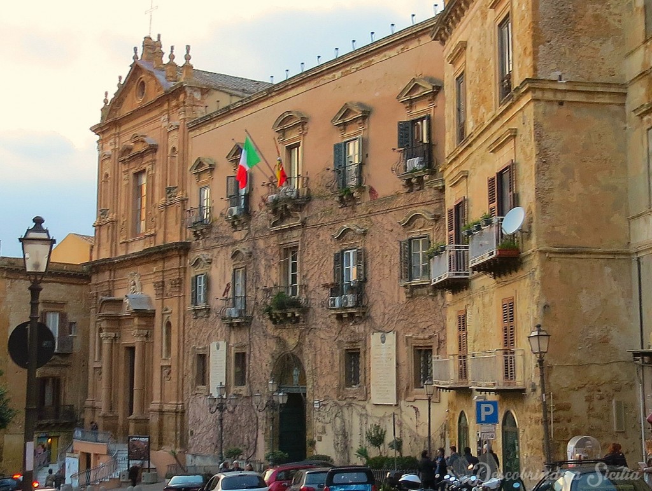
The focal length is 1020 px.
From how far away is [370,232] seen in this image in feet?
109

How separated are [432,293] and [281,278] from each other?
28.9ft

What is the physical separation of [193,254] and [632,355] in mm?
26581

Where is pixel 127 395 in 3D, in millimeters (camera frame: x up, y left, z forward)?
(-7159, 9500, 48625)

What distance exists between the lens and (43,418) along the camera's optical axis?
51.8m

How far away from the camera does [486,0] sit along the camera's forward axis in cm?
2419

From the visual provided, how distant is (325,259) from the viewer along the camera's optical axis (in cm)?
3538

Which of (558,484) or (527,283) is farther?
(527,283)

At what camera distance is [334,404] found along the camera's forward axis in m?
34.2

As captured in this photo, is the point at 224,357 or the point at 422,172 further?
the point at 224,357

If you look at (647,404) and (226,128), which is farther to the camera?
(226,128)

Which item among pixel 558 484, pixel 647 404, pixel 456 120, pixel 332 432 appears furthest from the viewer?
pixel 332 432

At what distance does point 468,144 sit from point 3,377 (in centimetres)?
3319

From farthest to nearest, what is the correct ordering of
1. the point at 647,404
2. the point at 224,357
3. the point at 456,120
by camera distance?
the point at 224,357 > the point at 456,120 > the point at 647,404

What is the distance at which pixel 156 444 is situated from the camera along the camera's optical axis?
146 ft

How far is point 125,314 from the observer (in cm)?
4800

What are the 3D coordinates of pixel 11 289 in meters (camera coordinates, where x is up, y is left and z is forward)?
(-2.21, 15.95, 51.59)

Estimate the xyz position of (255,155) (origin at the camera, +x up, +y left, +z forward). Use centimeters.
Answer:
(343, 270, 3875)

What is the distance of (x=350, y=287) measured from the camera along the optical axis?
1326 inches

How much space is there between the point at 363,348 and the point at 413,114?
7717mm

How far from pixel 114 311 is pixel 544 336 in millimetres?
34218

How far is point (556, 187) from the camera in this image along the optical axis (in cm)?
2034

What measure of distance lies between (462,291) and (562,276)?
20.0 feet
